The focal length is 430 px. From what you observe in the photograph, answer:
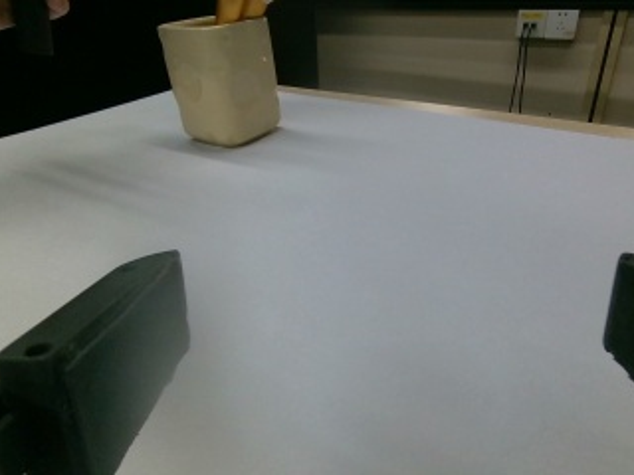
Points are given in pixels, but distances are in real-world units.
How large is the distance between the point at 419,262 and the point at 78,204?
0.269 m

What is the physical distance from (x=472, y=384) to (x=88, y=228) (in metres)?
0.274

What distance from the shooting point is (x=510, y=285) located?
0.213 metres

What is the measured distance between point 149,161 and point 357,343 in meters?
0.308

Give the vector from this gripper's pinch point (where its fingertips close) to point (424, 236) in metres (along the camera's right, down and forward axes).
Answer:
(0.048, -0.007, 0.150)

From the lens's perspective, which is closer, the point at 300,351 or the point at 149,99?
the point at 300,351

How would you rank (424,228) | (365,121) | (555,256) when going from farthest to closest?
(365,121), (424,228), (555,256)

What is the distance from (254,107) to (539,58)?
123.9 cm

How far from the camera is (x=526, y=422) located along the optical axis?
0.150 metres

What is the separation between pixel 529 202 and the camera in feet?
0.920

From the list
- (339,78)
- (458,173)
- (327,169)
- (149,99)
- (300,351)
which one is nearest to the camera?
(300,351)

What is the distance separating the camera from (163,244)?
0.285 meters

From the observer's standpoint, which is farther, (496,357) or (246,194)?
(246,194)

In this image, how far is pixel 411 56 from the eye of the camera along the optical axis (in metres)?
1.536

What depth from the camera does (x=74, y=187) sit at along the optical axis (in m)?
0.383

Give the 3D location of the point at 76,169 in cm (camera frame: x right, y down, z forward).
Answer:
(-22.2, -6.4, 41.9)

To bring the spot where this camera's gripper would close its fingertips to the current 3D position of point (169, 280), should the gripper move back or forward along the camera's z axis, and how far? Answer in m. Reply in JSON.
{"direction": "back", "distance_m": 0.027}

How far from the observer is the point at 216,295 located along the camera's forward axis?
23.5cm

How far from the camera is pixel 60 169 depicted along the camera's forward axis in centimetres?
42.3

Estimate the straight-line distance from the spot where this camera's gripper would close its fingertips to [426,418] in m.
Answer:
0.080

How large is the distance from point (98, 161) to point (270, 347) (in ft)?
1.061

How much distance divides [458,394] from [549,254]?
0.114 m

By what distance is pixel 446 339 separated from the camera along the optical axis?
18.9 centimetres

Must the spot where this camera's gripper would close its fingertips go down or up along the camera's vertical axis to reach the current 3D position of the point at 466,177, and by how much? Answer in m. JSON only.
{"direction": "up", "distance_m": 0.053}

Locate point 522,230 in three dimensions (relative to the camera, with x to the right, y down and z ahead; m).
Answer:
(0.126, -0.004, 0.254)

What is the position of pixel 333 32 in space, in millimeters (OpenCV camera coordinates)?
(67, -796, 1666)

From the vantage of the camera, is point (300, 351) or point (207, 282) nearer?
point (300, 351)
